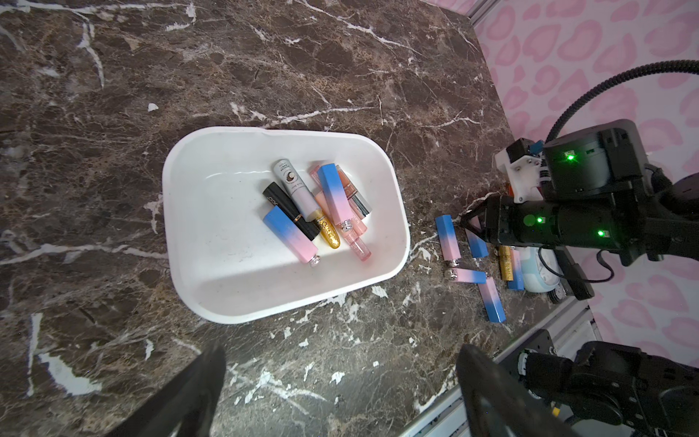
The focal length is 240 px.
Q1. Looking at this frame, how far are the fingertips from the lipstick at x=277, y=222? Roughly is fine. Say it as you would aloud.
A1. Twenty centimetres

